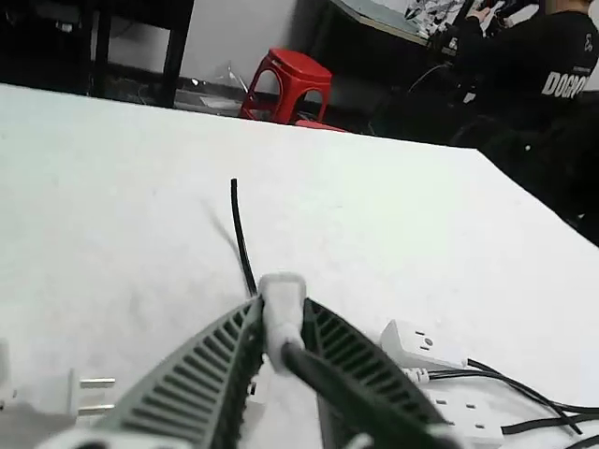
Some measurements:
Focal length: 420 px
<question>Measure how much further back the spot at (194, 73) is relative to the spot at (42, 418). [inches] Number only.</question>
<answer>76.3</answer>
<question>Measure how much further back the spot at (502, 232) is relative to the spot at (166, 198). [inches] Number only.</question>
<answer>3.8</answer>
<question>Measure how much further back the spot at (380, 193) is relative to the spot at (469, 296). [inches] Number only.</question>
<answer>3.7</answer>
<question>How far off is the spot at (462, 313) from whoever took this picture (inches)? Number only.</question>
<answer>12.3</answer>
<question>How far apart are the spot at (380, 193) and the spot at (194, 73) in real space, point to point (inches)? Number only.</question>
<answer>76.9</answer>
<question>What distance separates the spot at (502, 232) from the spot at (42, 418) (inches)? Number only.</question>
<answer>15.9</answer>
